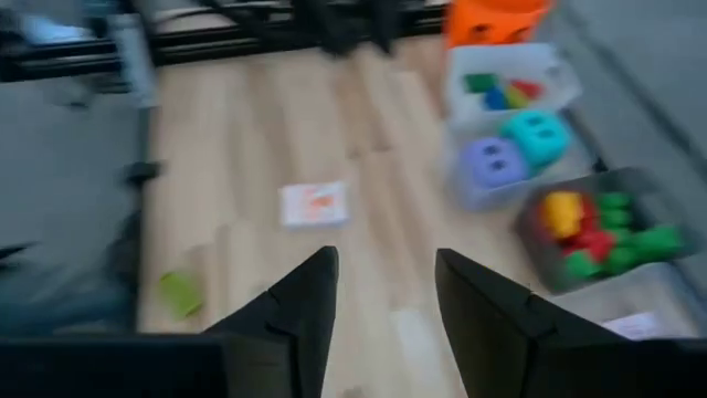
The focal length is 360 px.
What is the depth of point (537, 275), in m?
0.502
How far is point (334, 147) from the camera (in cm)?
61.8
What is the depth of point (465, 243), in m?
0.540
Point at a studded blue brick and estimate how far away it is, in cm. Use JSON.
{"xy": [536, 127], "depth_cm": 54.9}
